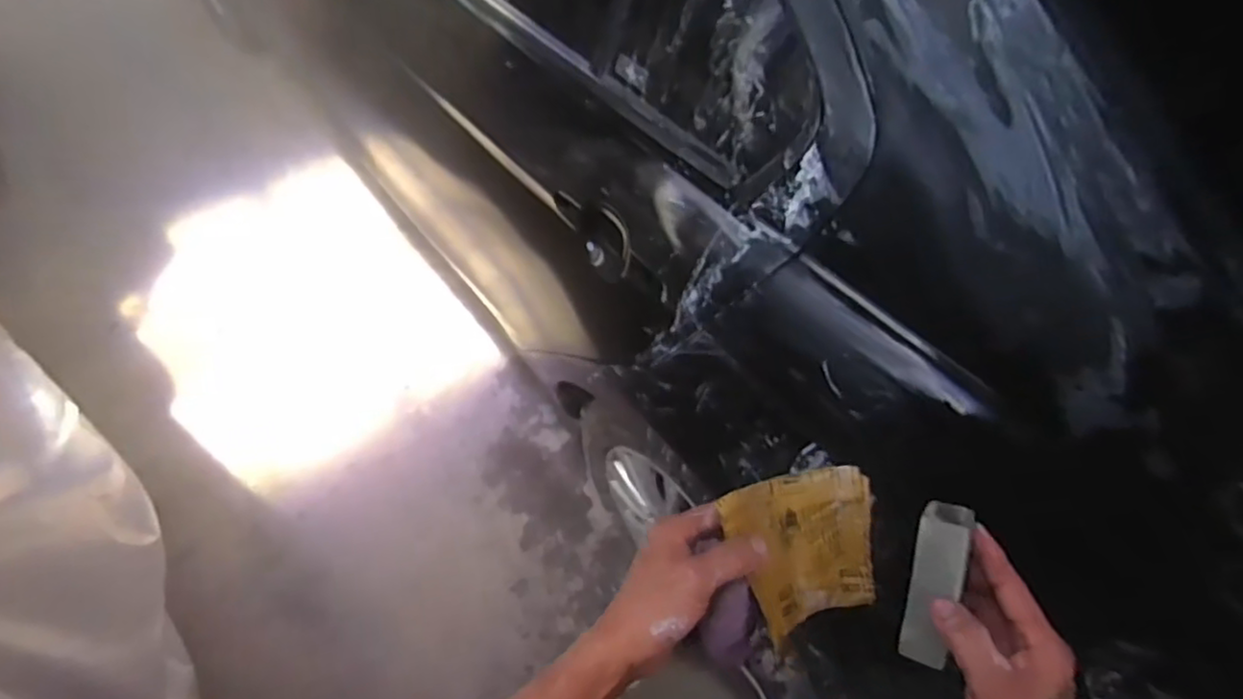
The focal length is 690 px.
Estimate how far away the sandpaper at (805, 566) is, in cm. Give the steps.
Opposite edges: (781, 476), (841, 607)
True size ≈ 11.2 cm
Size in pixels = √((841 − 781)² + (607 − 476)²) = 144 px
Depth = focal length × true size / size in pixels = 690 × 11.2 / 144 = 53.7 cm
